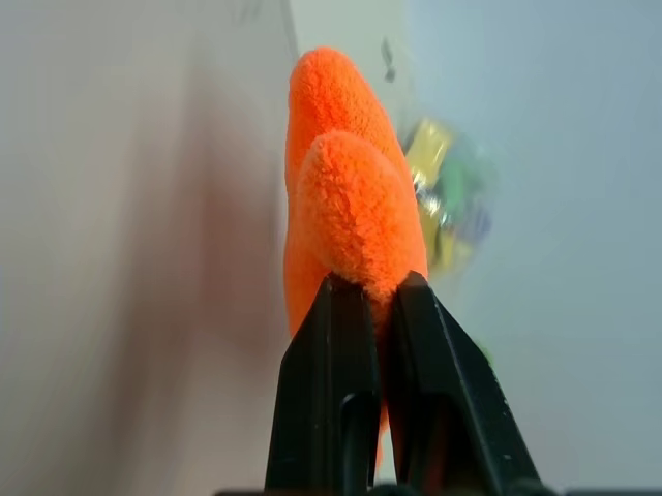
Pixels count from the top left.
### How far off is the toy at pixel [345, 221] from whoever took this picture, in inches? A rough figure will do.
Looks like 3in.

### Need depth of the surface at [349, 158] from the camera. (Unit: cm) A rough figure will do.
8cm or so.

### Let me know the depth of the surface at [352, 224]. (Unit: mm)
It's 76mm away.

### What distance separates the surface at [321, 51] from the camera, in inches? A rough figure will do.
4in or so.

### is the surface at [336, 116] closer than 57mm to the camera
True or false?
False.

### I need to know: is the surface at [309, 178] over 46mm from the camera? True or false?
True.

